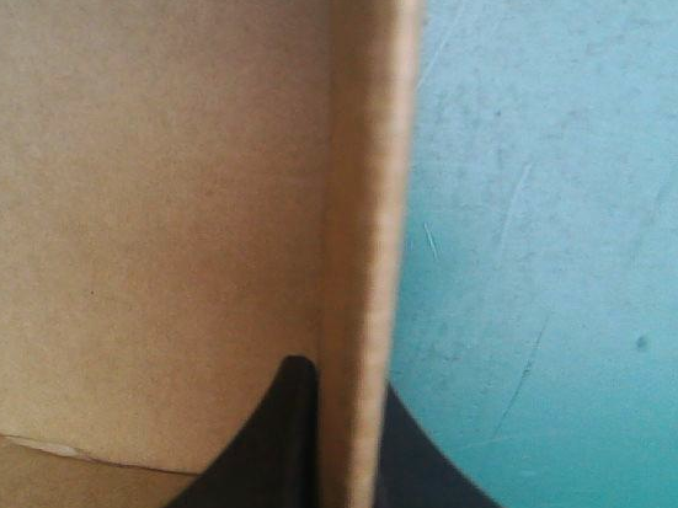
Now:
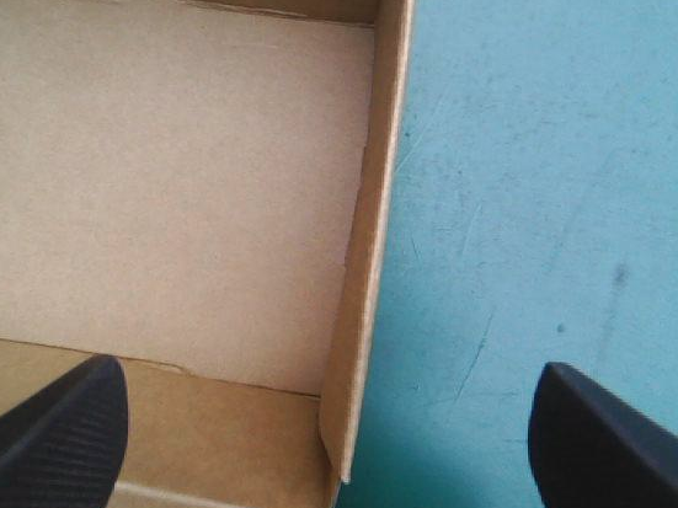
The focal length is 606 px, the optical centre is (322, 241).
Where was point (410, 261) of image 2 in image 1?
[421, 256]
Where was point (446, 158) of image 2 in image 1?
[475, 90]
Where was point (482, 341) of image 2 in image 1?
[529, 365]
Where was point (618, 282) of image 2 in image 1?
out of view
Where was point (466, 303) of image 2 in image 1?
[506, 313]
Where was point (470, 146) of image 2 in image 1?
[515, 70]
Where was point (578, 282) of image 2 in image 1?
[673, 274]
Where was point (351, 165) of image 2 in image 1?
[324, 112]
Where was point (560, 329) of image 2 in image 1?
[641, 342]
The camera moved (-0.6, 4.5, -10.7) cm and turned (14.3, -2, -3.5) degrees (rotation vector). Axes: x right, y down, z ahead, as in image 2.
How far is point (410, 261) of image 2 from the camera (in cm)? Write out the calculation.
Same point in image 1: (421, 256)
Lens distortion: small
Without the rotation = (421, 256) rotated by (-14.3, 2, 3.5) degrees = (441, 419)
Shift in y = 419 - 261 = 158 px
Pixels from centre = 419 - 241 = 178 px
Depth = (focal length * move down - pixels from centre * move ahead) / shift = (606 * 4.5 - 178 * (-10.7)) / 158 = (2727 - (-1904.6)) / 158 = 4631.6 / 158 = 29.3 cm
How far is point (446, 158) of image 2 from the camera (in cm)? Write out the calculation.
Same point in image 1: (475, 90)
Lens distortion: small
Without the rotation = (475, 90) rotated by (-14.3, 2, 3.5) degrees = (497, 253)
Shift in y = 253 - 158 = 95 px
Pixels from centre = 253 - 241 = 12 px
Depth = (focal length * move down - pixels from centre * move ahead) / shift = (606 * 4.5 - 12 * (-10.7)) / 95 = (2727 - (-128.4)) / 95 = 2855.4 / 95 = 30.1 cm
